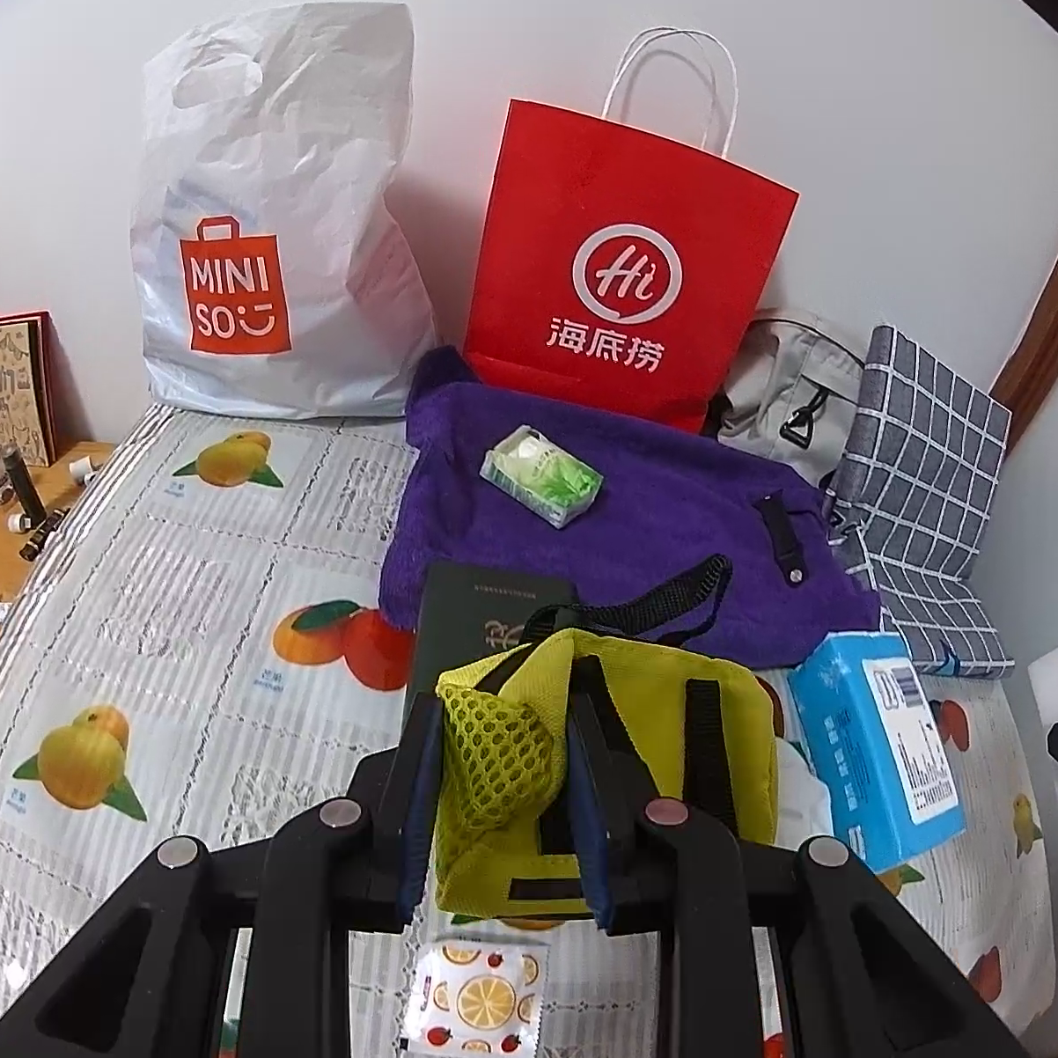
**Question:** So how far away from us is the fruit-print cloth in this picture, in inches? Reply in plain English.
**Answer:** The fruit-print cloth sits 11.7 inches from the camera.

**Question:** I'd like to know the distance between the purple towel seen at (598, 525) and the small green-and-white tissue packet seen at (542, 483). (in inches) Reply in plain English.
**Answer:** From the purple towel to the small green-and-white tissue packet it is 2.1 inches.

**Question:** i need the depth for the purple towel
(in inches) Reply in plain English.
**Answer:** The purple towel is at a depth of 15.6 inches.

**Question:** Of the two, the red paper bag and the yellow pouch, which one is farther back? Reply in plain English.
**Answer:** Looking at the red paper bag and the yellow pouch, the one further back is the red paper bag.

